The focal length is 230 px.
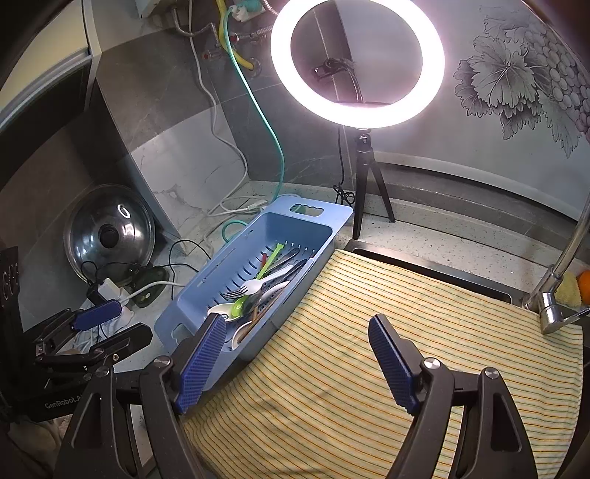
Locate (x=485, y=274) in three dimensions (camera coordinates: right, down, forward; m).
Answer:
(0.349, 0.034, 0.313)

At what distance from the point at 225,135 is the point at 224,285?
1.422ft

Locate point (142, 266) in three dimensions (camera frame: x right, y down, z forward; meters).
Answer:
(-0.438, 0.029, 0.540)

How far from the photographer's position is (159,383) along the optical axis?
60mm

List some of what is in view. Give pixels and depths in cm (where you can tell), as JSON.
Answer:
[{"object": "faucet", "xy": [551, 314]}, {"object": "pot lid", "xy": [109, 236], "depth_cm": 45.2}, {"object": "white fork", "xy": [254, 285], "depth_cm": 39.2}, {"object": "tripod", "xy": [361, 172], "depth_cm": 37.6}, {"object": "blue slotted basket", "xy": [221, 265], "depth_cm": 40.8}, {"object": "striped yellow cloth", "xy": [424, 350]}]

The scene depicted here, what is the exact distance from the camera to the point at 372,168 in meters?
0.374

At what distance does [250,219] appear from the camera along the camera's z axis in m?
0.615

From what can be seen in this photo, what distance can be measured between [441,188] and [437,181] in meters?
0.025

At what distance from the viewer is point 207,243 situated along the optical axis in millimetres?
570

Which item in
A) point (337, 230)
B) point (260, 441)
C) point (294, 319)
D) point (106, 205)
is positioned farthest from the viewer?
point (106, 205)

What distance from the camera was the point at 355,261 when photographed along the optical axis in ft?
1.206

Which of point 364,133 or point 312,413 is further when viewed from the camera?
point 364,133

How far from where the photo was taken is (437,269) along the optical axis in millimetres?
352

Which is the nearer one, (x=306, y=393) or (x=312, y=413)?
(x=312, y=413)

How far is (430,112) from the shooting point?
0.313 m

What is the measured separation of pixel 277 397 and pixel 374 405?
11.9 cm

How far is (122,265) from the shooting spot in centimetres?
51.7

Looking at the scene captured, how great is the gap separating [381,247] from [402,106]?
0.872 feet
